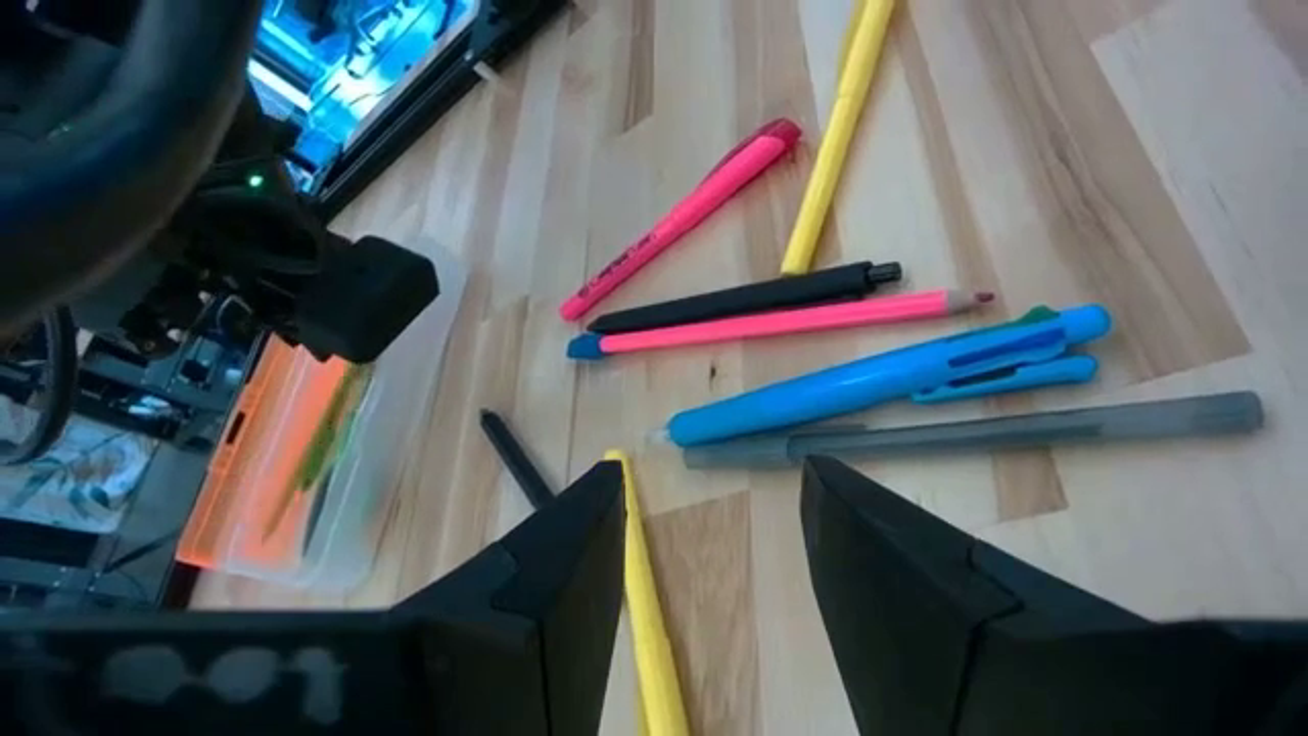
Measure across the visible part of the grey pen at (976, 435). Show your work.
Real size ≈ 15.1 cm
Endpoints: (686, 462), (1262, 410)
Apparent size = sqrt((1262 - 686)^2 + (462 - 410)^2) = 578 px
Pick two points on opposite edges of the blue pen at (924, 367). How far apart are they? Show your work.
Real size ≈ 10.8 cm
Endpoints: (718, 401), (1091, 340)
Apparent size = sqrt((1091 - 718)^2 + (401 - 340)^2) = 378 px
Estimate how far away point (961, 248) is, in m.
0.20
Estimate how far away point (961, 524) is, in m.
0.17
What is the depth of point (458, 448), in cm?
34.7
